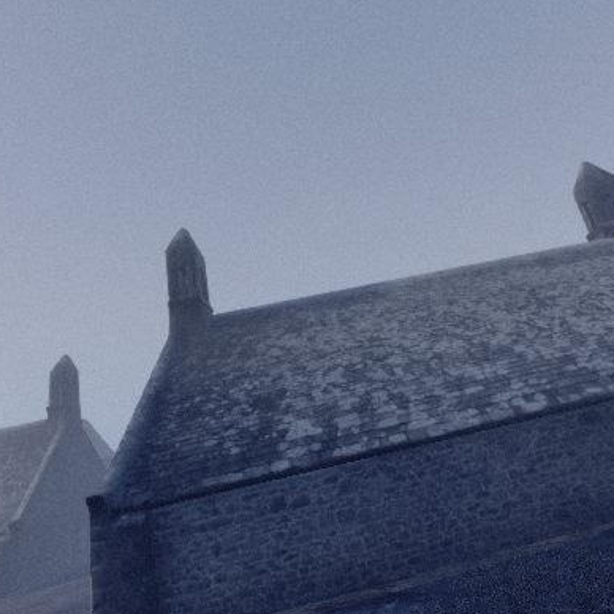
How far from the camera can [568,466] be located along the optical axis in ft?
42.5

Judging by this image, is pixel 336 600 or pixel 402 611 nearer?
pixel 402 611

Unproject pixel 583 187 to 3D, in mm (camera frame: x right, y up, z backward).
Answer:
(12948, 5560, -21942)

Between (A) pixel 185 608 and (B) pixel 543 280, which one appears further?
(B) pixel 543 280

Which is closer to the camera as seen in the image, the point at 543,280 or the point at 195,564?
the point at 195,564

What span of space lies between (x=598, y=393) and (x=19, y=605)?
81.1 ft

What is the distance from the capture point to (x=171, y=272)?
69.8ft

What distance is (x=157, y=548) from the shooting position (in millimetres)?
13337

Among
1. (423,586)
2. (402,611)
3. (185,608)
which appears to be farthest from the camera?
(185,608)

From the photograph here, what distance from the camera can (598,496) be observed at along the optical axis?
41.7 feet

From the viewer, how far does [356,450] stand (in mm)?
13363

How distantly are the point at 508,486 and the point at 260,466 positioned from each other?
6286mm

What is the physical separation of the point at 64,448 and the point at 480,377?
29450 mm

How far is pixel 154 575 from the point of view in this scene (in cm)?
1318

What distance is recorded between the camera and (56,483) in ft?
110

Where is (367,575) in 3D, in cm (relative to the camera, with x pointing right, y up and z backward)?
(153, -623, -1278)

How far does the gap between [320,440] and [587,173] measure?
18099 millimetres

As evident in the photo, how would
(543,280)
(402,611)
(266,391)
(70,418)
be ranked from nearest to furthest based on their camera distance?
1. (402,611)
2. (266,391)
3. (543,280)
4. (70,418)

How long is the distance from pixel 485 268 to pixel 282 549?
1350 centimetres

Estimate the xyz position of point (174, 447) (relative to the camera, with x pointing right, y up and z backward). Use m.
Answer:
(-3.51, -3.73, -14.97)

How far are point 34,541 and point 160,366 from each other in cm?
1844

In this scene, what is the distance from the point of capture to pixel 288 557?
42.7 feet

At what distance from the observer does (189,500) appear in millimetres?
13585
